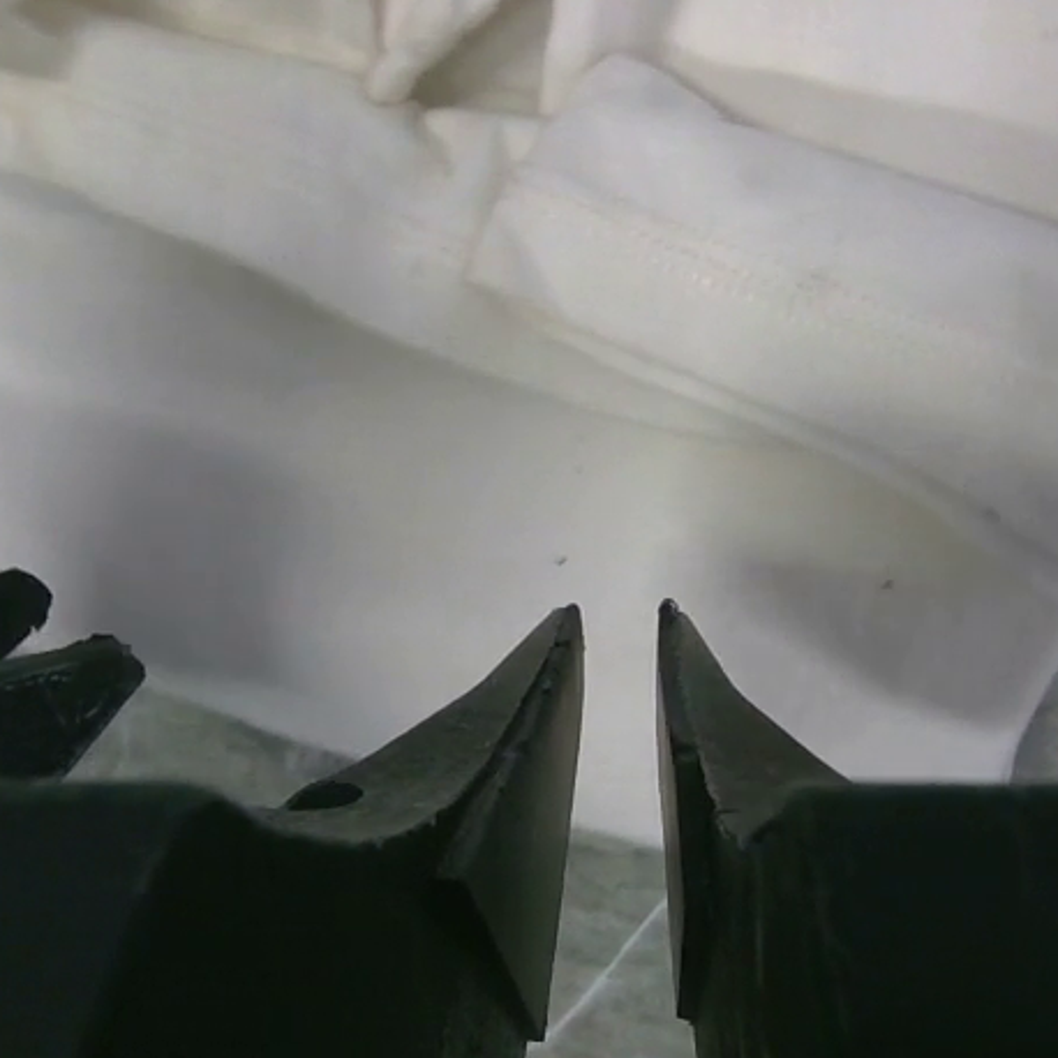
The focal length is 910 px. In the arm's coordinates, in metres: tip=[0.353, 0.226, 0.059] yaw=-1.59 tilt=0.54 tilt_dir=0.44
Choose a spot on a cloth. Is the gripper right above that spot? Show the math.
Cloth: pixel (331, 384)
Going straight down, the gripper lands at: (681, 528)
Offset right in the image ≈ -0.079 m
Offset up in the image ≈ 0.025 m
Image right, in the arm's axes = (cos(yaw), sin(yaw)) = (cos(-1.59), sin(-1.59)) = (-0.019, -1.000)
Image up, in the arm's axes = (-sin(yaw), cos(yaw)) = (1.000, -0.019)
Move = offset right × image right + offset up × image up = -0.079 × (-0.019, -1.000) + 0.025 × (1.000, -0.019) = (0.027, 0.079) m
Goal = tip + move = (0.353, 0.226) + (0.027, 0.079) = (0.380, 0.305) m
Distance to move = √(0.027² + 0.079²) = 0.083 m
Lined up (within 0.02 m)? 0.083 ≥ 0.02, so no
